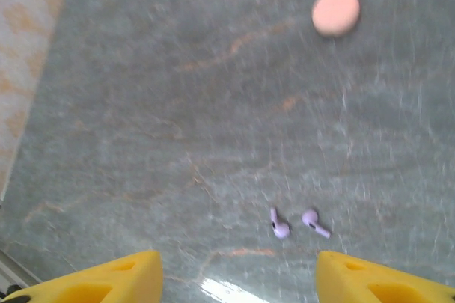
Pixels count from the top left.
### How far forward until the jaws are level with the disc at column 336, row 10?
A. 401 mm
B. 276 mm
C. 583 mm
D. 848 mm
B. 276 mm

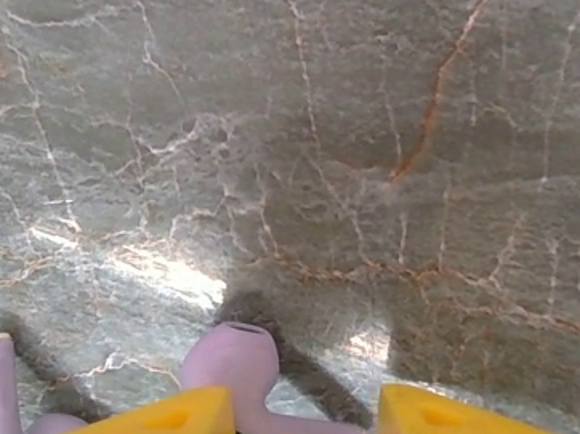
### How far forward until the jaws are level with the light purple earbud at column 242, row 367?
7 mm

